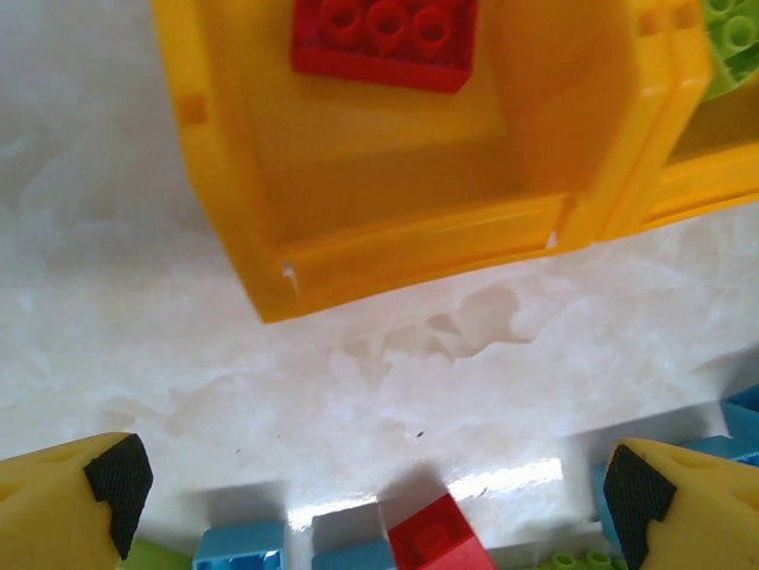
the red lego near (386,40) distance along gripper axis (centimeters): 11.3
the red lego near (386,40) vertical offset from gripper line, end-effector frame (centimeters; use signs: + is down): -7.9
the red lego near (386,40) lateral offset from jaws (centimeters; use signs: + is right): +0.3
